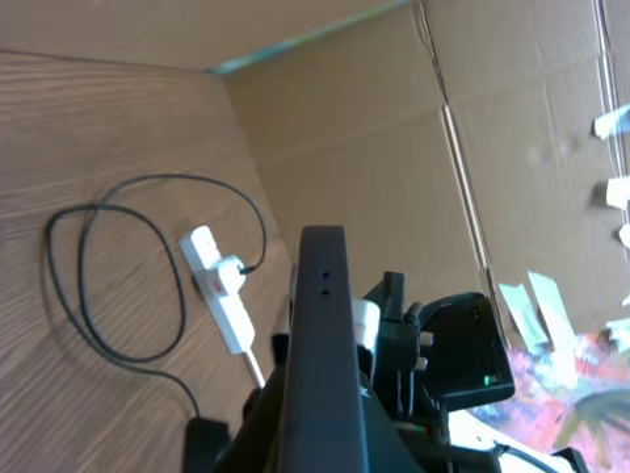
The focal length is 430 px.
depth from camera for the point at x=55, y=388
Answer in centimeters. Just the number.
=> 38.8
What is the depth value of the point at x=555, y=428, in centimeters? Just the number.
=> 108.1
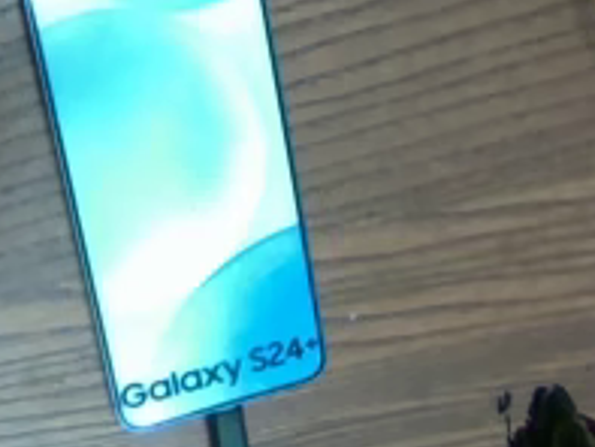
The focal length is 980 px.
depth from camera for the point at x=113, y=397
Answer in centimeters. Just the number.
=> 33.0
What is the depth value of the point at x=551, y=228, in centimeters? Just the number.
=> 39.0
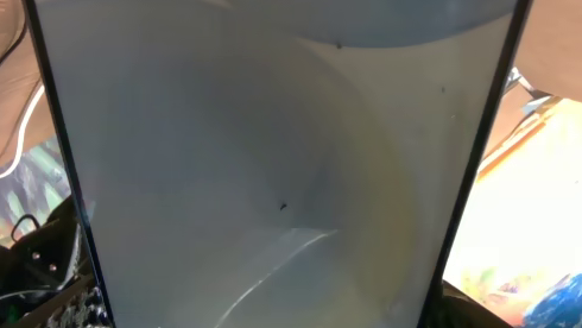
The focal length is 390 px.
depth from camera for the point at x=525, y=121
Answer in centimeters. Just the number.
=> 98.2
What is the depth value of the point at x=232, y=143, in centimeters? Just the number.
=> 6.9
